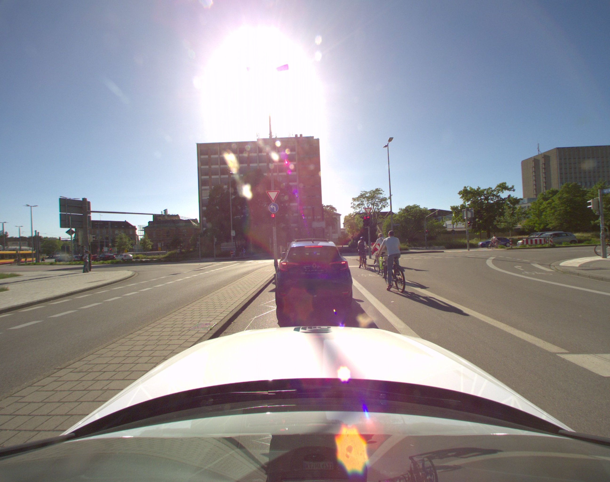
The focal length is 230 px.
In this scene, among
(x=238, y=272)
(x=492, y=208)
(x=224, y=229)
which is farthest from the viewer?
(x=224, y=229)

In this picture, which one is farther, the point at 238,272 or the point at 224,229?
the point at 224,229

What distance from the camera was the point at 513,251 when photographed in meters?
18.5

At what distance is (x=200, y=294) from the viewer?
6936 mm

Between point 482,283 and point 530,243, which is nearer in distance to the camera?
point 482,283

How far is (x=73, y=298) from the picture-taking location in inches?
305

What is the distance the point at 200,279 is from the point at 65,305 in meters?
4.20

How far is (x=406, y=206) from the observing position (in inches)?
1787

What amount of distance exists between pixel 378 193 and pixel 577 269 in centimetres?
5856

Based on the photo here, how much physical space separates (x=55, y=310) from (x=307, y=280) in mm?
6929

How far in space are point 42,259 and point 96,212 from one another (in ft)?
195

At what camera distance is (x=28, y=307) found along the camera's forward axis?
6743mm

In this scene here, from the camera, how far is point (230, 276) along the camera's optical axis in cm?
1080

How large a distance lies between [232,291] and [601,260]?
54.6ft

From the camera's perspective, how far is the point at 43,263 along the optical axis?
4654 cm

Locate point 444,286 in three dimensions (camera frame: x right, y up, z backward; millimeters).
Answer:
(4328, -1476, -7326)

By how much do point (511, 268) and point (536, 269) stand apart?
2.70 ft

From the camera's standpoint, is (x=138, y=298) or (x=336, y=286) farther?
(x=138, y=298)

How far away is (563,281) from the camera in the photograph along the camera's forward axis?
7.51 metres

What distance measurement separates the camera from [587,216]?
44009mm

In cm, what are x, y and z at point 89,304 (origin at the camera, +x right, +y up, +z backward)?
(-638, -186, -662)

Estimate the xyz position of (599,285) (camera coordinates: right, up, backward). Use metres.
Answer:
(8.71, -1.36, -6.86)

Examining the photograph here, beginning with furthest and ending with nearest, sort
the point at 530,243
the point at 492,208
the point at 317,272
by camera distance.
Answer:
1. the point at 492,208
2. the point at 530,243
3. the point at 317,272
